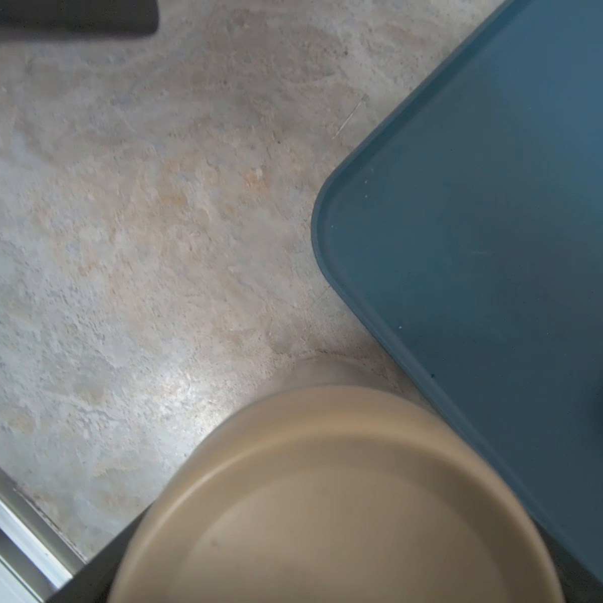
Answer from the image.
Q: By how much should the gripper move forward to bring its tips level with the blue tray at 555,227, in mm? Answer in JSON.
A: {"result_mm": 109}
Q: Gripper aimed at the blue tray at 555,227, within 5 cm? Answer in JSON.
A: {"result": false}
